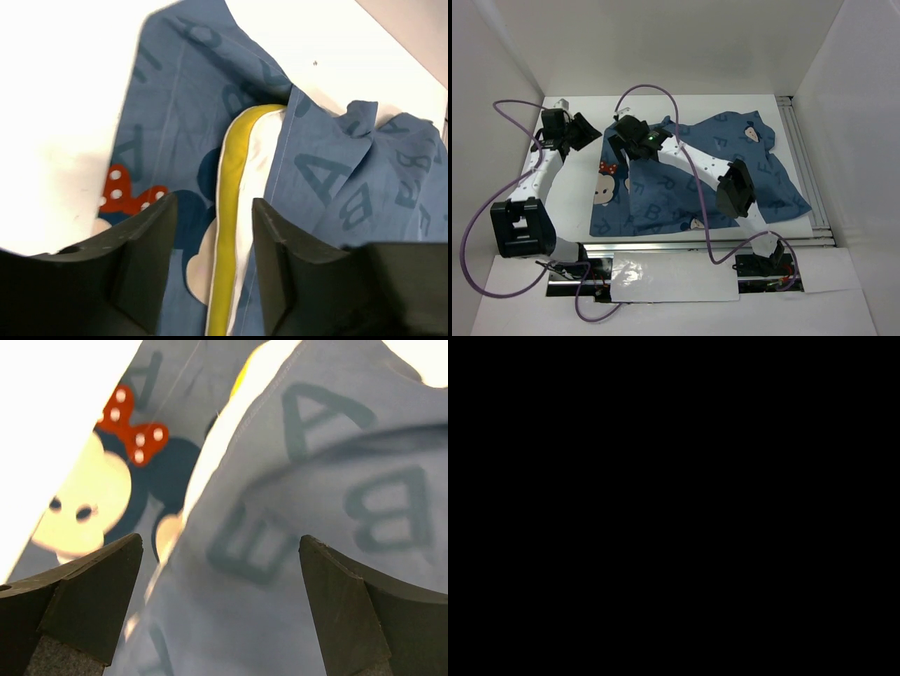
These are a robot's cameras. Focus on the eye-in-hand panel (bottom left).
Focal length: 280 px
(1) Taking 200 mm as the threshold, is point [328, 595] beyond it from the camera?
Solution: Nope
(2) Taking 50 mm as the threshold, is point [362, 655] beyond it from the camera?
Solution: Yep
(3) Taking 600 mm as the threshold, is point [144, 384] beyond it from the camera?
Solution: Nope
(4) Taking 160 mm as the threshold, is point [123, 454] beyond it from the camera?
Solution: Yep
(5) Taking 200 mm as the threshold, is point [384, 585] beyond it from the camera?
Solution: Nope
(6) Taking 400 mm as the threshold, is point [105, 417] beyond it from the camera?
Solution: Nope
